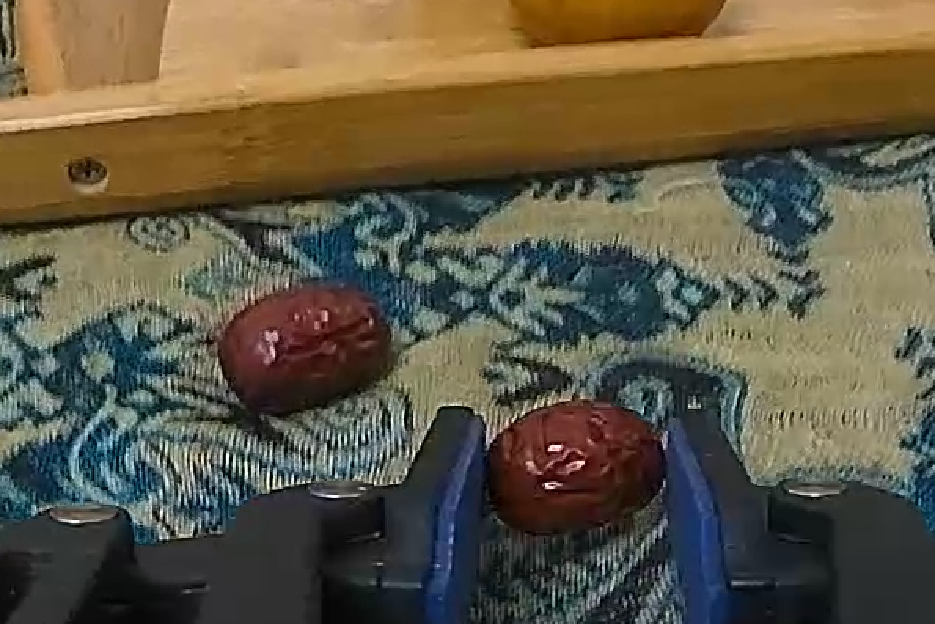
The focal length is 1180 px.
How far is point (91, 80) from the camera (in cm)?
23.3
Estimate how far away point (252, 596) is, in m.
0.083
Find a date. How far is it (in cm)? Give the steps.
Position in the image: (577, 467)
Edge pixels: (575, 400), (575, 533)
Apparent size = 533 - 400 = 133 px
Real size ≈ 2.0 cm
Distance from the camera = focal length × real size / apparent size = 1180 × 2.0 / 133 = 17.7 cm
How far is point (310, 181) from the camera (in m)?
0.235
